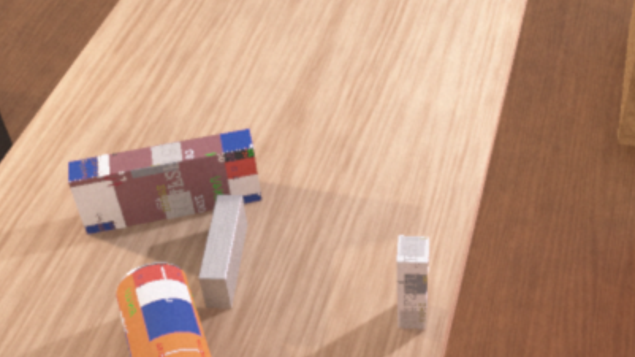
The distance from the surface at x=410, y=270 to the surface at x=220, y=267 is 18.4 cm.
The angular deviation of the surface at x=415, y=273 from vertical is 0 deg.
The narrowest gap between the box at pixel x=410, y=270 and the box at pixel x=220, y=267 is 15.9 cm.
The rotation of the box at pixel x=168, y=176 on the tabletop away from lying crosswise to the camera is 11 deg.
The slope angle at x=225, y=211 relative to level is 0 deg.
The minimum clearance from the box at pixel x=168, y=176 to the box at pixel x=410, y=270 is 19.4 cm.
